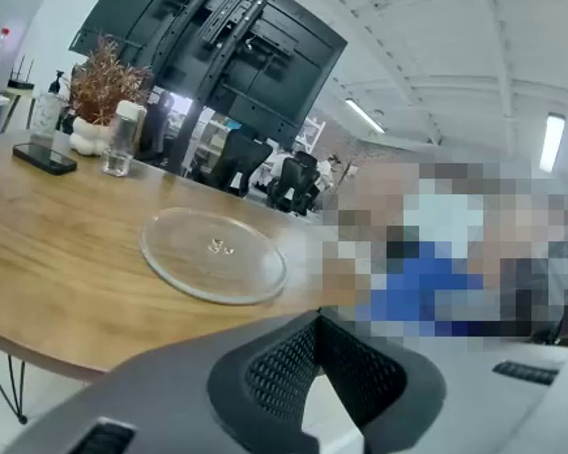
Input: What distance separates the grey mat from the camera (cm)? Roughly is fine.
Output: not in frame
